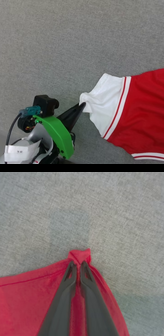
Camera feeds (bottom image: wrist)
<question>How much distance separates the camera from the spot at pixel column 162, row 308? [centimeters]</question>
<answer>9.6</answer>
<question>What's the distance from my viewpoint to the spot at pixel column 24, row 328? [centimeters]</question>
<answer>8.8</answer>
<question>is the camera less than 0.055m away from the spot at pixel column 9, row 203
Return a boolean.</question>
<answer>False</answer>
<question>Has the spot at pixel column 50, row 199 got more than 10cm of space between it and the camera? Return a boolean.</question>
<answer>False</answer>
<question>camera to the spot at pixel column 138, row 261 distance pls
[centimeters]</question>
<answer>8.7</answer>
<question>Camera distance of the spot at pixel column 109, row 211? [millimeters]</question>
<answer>79</answer>
